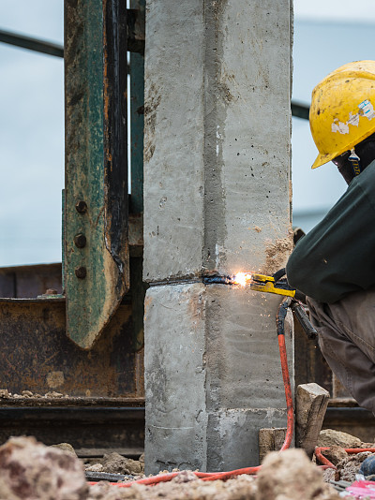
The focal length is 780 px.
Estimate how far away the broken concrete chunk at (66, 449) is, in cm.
423.0
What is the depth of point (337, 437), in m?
4.379
